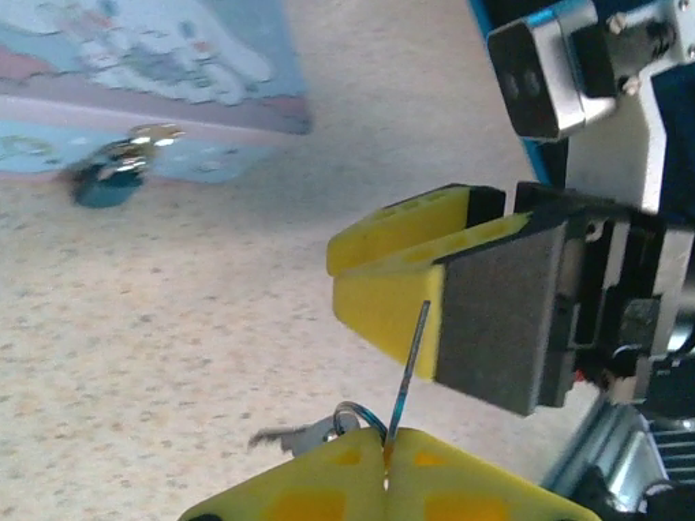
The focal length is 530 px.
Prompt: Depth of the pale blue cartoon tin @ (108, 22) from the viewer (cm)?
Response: 21.3 cm.

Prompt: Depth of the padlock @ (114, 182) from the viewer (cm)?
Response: 24.7 cm.

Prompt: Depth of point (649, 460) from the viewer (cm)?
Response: 69.2 cm.

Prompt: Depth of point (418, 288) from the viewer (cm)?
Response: 14.6 cm.

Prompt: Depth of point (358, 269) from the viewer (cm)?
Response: 16.7 cm.

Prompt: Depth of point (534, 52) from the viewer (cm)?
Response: 16.6 cm.

